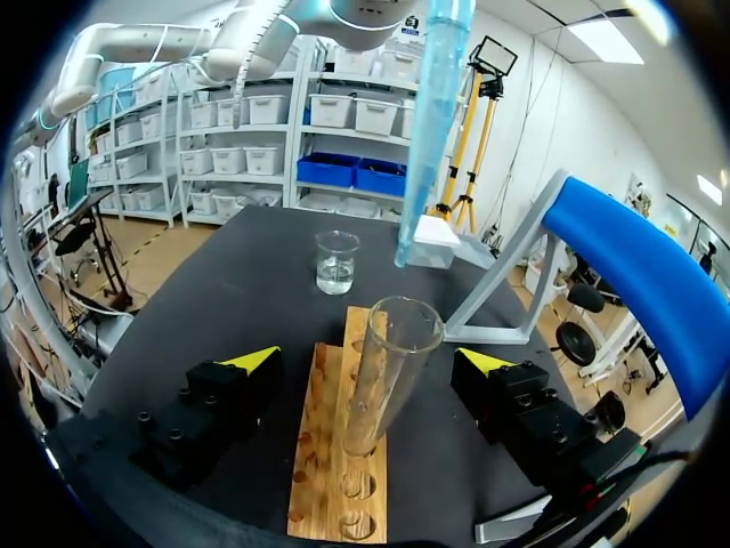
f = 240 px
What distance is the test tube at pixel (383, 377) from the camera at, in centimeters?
About 6.9 centimeters from the camera.

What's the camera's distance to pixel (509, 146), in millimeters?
Its depth is about 1891 millimeters.

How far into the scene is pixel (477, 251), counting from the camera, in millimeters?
Depth: 507 millimeters.

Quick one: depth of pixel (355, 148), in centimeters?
Close to 204.1 centimeters.

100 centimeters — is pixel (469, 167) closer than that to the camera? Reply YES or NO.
NO

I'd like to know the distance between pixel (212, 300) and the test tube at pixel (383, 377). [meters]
That's roughly 0.346 meters.

